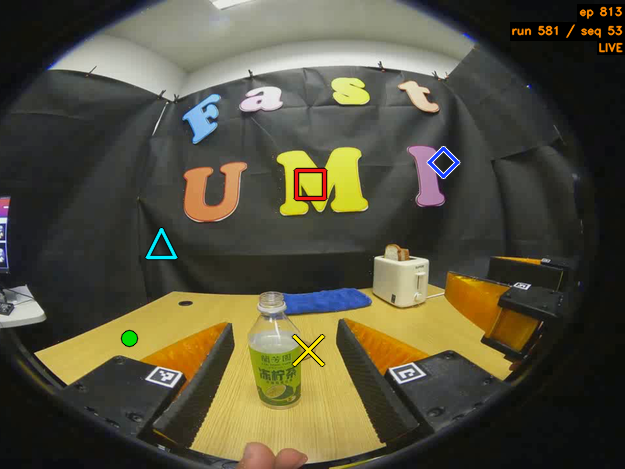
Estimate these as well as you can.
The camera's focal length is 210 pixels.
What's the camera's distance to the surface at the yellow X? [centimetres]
Around 35 cm.
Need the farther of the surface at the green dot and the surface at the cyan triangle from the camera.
Farther: the surface at the cyan triangle
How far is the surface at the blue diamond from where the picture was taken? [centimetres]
I'd say 75 cm.
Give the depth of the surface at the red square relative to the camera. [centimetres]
Approximately 74 cm.
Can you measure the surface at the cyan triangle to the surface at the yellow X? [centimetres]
Straight line: 78 cm.
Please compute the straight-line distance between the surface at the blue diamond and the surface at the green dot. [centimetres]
~128 cm
